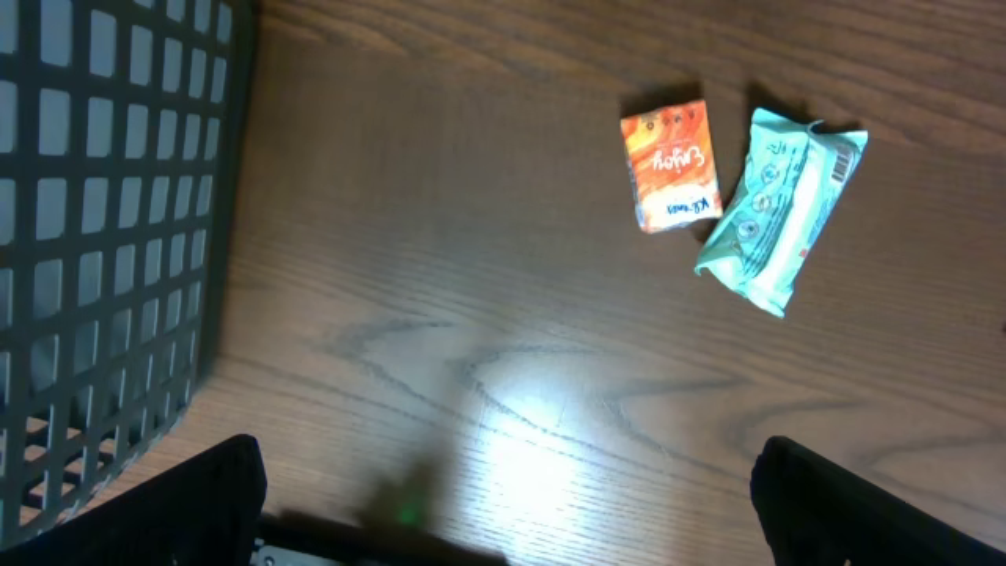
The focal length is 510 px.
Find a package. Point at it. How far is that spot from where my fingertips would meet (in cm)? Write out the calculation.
Where the fingertips would meet: at (501, 464), depth: about 9.5 cm
Package: at (802, 162), depth: about 32.0 cm
Ahead = object depth - fingertip depth = 32.0 - 9.5 = 22.5 cm
Right of the fingertips: about 18.7 cm
Down from the fingertips: about -11.0 cm
Straight-line distance = sqrt(ahead^2 + right^2 + down^2) = sqrt(22.5^2 + 18.7^2 + (-11.0)^2) = 31.3 cm
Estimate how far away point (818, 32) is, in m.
0.326
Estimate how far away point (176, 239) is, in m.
0.313
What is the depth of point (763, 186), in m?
0.331
